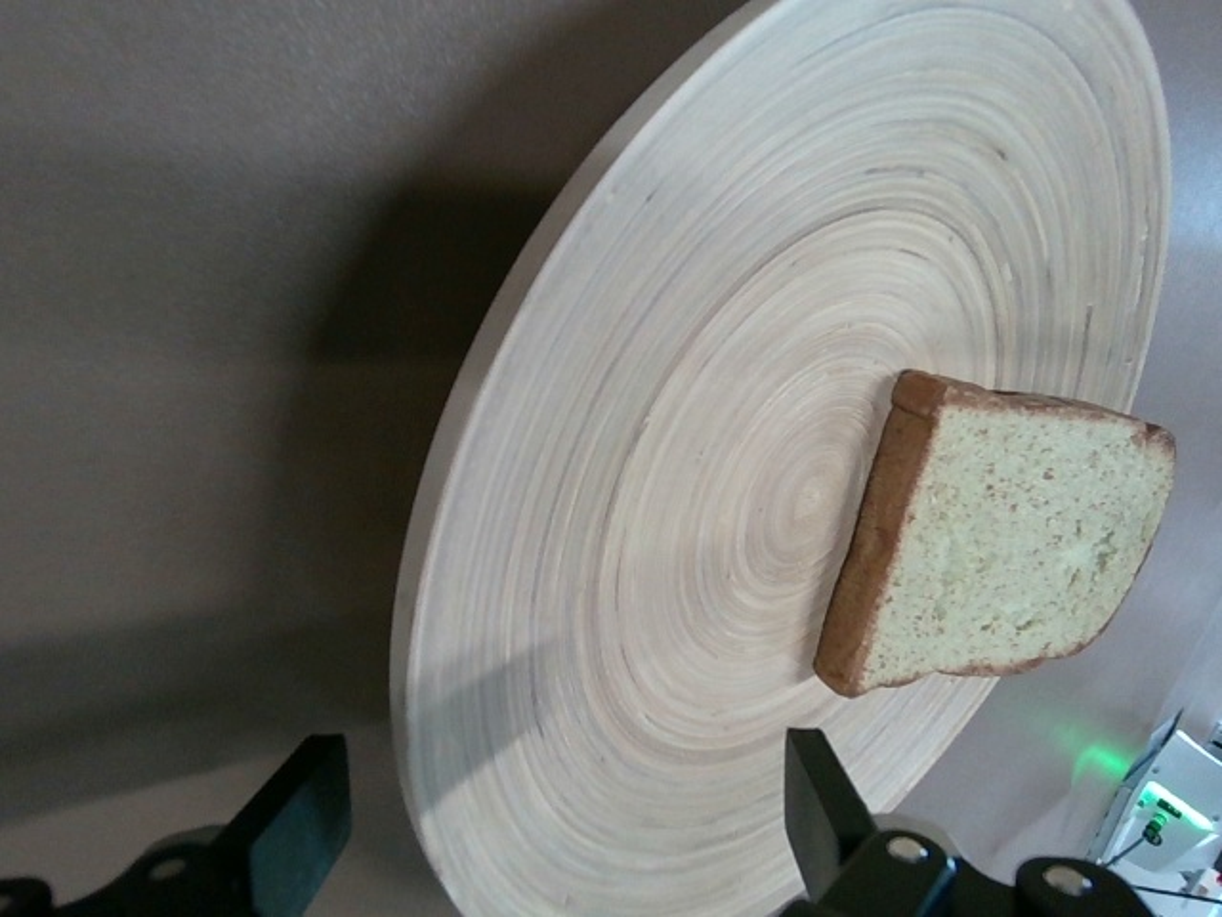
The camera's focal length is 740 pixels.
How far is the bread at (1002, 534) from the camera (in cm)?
28.1
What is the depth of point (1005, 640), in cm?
28.6
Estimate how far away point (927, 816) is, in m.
0.49
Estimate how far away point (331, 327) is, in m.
0.14
